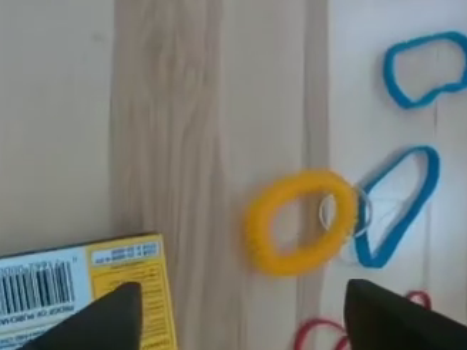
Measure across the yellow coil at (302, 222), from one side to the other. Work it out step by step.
True size ~ 4.3 cm
Edges: (287, 178), (318, 267)
Apparent size = sqrt((318 - 287)**2 + (267 - 178)**2) = 94 px
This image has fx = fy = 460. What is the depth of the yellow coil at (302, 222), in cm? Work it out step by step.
Depth = focal length * true size / apparent size = 460 * 4.3 / 94 = 21.0 cm
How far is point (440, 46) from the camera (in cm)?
25.3
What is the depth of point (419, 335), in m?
0.077
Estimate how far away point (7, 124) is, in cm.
16.0
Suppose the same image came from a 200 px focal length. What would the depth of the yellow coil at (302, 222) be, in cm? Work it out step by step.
Depth = focal length * true size / apparent size = 200 * 4.3 / 94 = 9.1 cm
